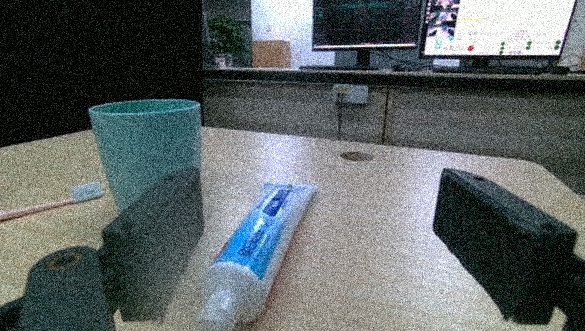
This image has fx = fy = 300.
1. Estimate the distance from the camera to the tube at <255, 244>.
approx. 0.175 m
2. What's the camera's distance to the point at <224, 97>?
approx. 1.693 m
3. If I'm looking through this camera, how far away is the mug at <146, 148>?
approx. 0.223 m
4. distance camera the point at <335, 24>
approx. 1.727 m
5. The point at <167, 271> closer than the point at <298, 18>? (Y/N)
Y
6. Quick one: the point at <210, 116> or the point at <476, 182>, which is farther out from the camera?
the point at <210, 116>
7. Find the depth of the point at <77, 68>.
approx. 1.020 m
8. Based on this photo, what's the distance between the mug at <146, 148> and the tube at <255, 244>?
approx. 0.116 m
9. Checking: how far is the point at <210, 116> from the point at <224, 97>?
approx. 0.157 m
